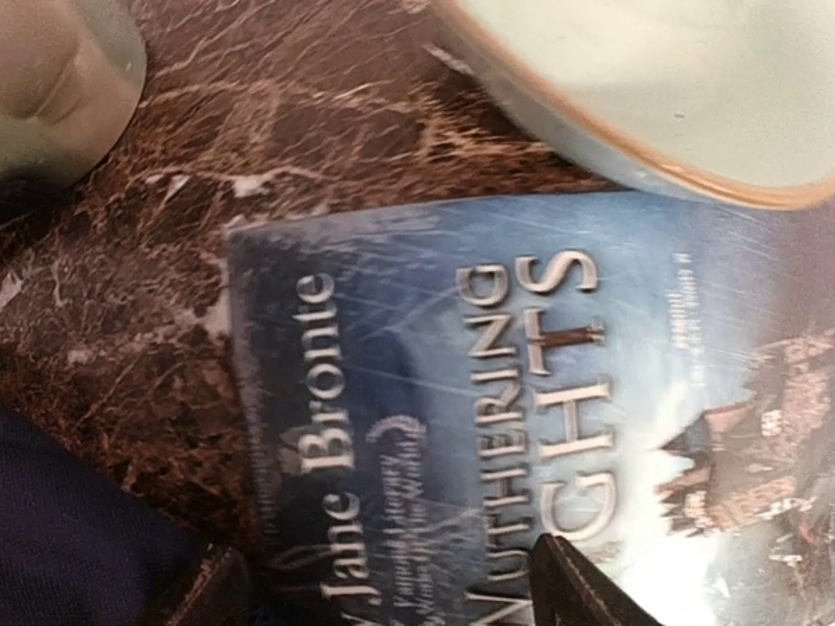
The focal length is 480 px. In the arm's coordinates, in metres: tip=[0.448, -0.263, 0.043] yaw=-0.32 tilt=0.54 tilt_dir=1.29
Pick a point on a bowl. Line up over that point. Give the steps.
Bowl: at (688, 89)
Where the gripper would land: (390, 554)
Offset right in the picture ≈ 0.080 m
Offset up in the picture ≈ 0.111 m
Picture right, in the arm's axes = (cos(yaw), sin(yaw)) = (cos(-0.32), sin(-0.32)) = (0.949, -0.315)
Picture up, in the arm's axes = (-sin(yaw), cos(yaw)) = (0.315, 0.949)
Move = offset right × picture right + offset up × picture up = 0.080 × (0.949, -0.315) + 0.111 × (0.315, 0.949) = (0.111, 0.080) m
Target = tip + move = (0.448, -0.263) + (0.111, 0.080) = (0.559, -0.183) m
Distance to move = √(0.111² + 0.080²) = 0.137 m
Lined up already (within 0.02 m)? 0.137 ≥ 0.02, so no
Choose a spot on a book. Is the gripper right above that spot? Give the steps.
Book: at (475, 376)
Where the gripper would land: (390, 554)
Offset right in the picture ≈ 0.019 m
Offset up in the picture ≈ 0.041 m
Picture right, in the arm's axes = (cos(yaw), sin(yaw)) = (cos(-0.32), sin(-0.32)) = (0.949, -0.315)
Picture up, in the arm's axes = (-sin(yaw), cos(yaw)) = (0.315, 0.949)
Move = offset right × picture right + offset up × picture up = 0.019 × (0.949, -0.315) + 0.041 × (0.315, 0.949) = (0.031, 0.033) m
Target = tip + move = (0.448, -0.263) + (0.031, 0.033) = (0.479, -0.230) m
Distance to move = √(0.031² + 0.033²) = 0.045 m
Lined up (within 0.02 m)? 0.045 ≥ 0.02, so no
